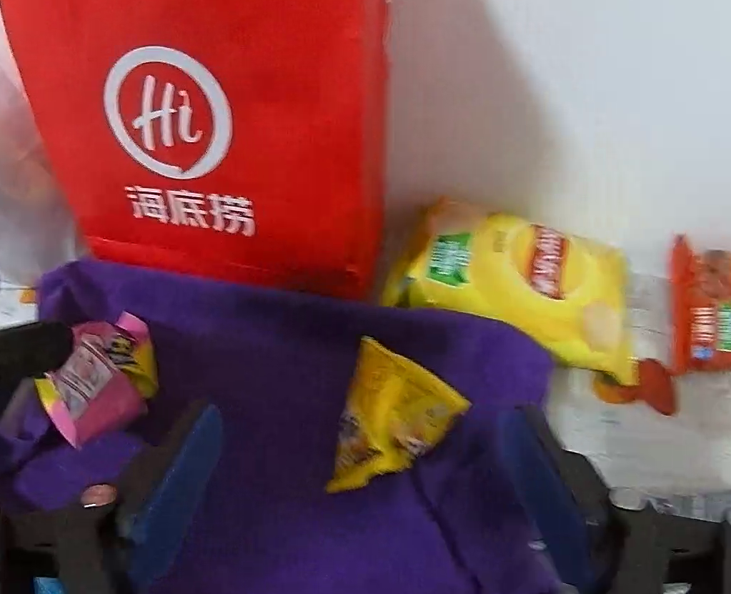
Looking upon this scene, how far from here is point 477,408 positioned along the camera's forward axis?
0.814 feet

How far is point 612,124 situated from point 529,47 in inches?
3.45

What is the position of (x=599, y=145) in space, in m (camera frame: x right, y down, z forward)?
(0.178, -0.115, 0.286)

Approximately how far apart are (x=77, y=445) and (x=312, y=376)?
0.15m

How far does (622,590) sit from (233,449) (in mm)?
225

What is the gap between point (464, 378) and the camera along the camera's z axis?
25.8 cm

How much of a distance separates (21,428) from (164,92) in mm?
225

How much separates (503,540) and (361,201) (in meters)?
0.18

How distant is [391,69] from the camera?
0.900 ft

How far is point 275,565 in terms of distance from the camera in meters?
0.19

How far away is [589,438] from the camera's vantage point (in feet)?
0.82

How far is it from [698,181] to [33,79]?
19.55 inches

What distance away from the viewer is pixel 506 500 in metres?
0.19

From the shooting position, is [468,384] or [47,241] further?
[47,241]

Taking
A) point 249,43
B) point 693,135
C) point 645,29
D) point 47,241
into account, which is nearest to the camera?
point 249,43

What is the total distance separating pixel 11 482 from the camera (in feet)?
0.64

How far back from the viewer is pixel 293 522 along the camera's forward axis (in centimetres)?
20.9

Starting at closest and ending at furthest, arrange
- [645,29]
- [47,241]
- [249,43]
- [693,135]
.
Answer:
[249,43] → [645,29] → [693,135] → [47,241]

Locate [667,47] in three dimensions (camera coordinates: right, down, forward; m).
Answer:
(0.211, -0.173, 0.215)

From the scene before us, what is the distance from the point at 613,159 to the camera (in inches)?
11.47

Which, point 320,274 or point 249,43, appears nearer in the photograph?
point 249,43

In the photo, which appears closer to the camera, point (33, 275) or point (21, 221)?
point (21, 221)

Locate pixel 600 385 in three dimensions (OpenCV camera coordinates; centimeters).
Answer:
(16.8, 6.4, 27.8)
